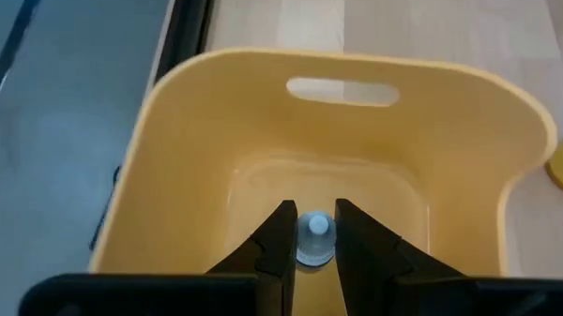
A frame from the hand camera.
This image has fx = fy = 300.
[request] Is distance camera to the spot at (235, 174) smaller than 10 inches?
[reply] Yes.
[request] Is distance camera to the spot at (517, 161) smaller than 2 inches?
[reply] No.
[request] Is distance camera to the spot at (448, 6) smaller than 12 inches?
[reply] Yes.
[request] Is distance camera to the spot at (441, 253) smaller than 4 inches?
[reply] No.
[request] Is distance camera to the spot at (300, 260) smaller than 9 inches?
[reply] Yes.
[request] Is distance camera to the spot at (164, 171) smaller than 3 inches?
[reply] No.
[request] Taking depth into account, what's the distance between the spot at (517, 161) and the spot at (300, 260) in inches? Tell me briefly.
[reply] Close to 3.4 inches.
